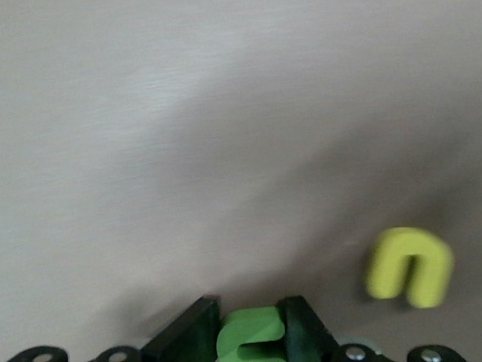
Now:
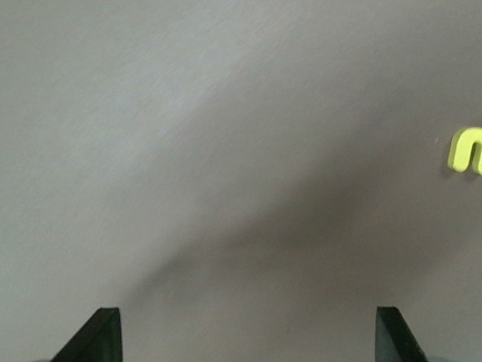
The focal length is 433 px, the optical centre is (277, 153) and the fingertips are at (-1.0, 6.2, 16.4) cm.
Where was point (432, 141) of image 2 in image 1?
[344, 245]
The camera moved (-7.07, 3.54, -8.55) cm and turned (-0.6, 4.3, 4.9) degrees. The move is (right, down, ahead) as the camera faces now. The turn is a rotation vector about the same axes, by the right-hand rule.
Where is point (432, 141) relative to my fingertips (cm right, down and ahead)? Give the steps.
Match in image 1: (344, 245)
Lens distortion: small
Corrected for the turn = (344, 245) rotated by (0.6, -4.3, -4.9) degrees = (318, 235)
Disparity in x = 318 − 432 = -114 px
Pixels from centre = 318 − 277 = 41 px
Depth = (focal length × move right − pixels from centre × move ahead) / disparity = (433 × (-7.07) − 41 × (-8.55)) / (-114) = (-3061.31 − (-350.55)) / (-114) = -2710.76 / (-114) = 23.8 cm
Right of the camera = (x − centre x) × depth / focal length = (432 − 277) × 23.8 / 433 = 8.5 cm
Down from the camera = (y − centre y) × depth / focal length = (141 − 153) × 23.8 / 433 = -0.7 cm
Offset = (right, down, depth) − fingertips = (8.5, -0.7, 23.8) − (-1.0, 6.2, 16.4) = (9.5, -6.9, 7.4) cm
Would the fingertips close on that exact spot? no
